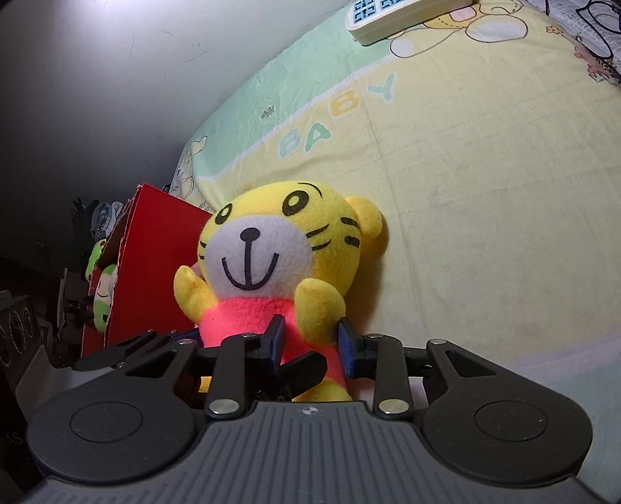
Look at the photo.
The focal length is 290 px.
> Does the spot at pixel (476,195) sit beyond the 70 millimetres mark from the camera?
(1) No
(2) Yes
2
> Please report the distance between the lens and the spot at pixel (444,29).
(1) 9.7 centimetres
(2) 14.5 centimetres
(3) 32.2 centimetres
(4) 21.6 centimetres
4
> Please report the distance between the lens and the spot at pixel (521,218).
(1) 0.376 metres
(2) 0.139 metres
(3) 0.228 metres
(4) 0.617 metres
2
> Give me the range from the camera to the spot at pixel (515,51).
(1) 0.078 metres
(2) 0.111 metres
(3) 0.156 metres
3
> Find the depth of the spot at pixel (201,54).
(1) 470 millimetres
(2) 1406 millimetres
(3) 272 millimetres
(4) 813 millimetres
1
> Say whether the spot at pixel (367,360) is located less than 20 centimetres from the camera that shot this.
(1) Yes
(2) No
1
